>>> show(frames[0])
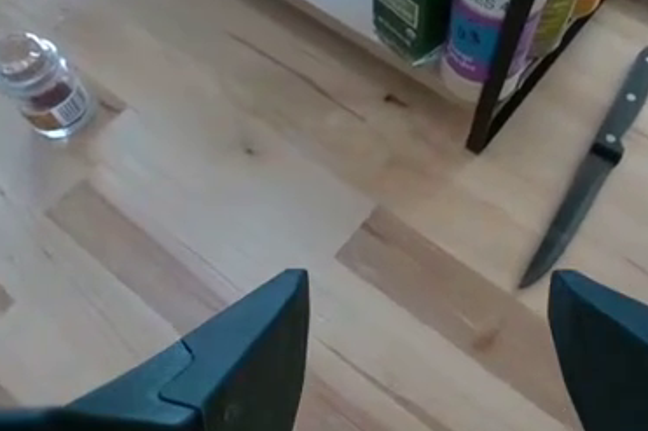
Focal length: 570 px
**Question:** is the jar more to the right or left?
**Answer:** left

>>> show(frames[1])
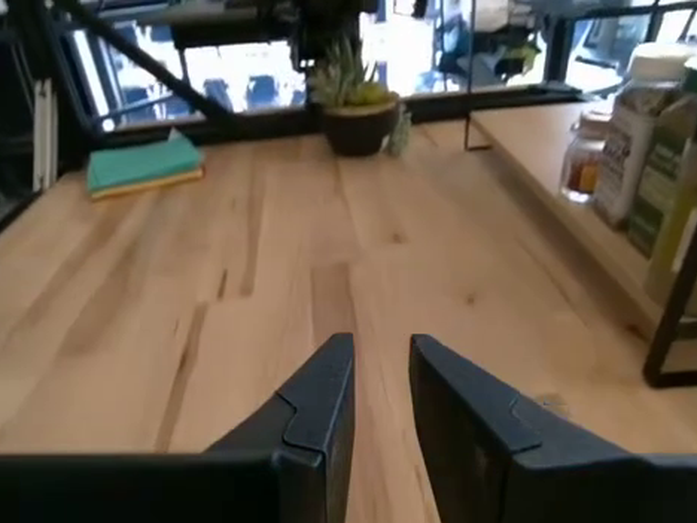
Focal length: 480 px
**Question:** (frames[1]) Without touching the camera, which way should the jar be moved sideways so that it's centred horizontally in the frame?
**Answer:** left

